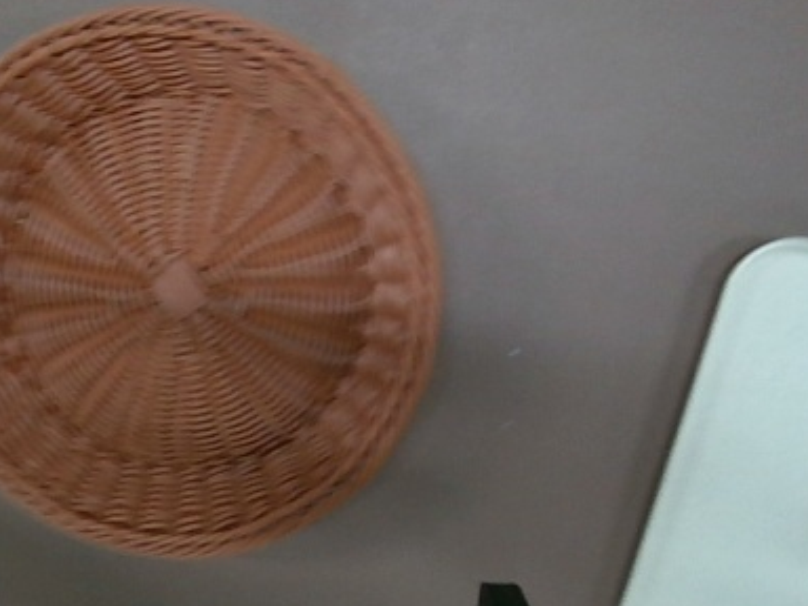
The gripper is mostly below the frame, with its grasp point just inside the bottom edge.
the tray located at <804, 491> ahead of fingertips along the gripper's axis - 289 mm.
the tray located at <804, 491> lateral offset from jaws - 300 mm right.
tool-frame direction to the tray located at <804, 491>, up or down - Down.
